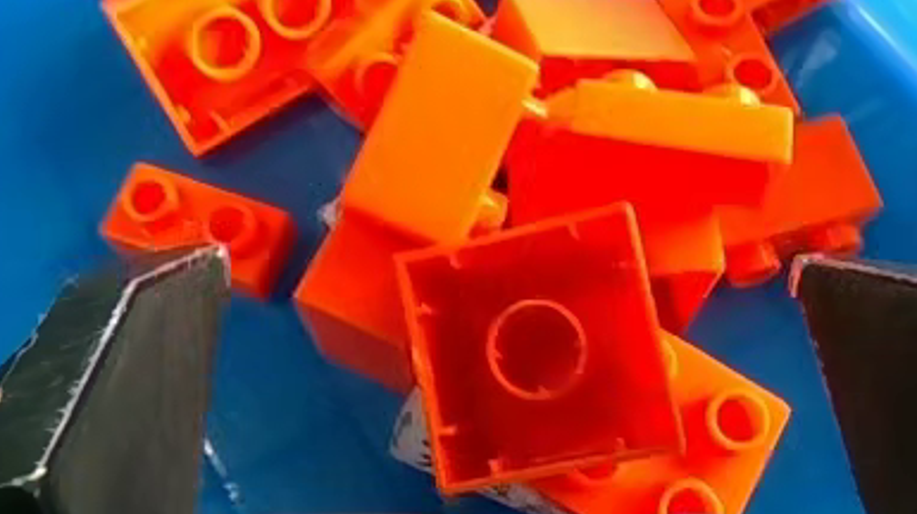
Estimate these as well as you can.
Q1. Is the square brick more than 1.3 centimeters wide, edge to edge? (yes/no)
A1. yes

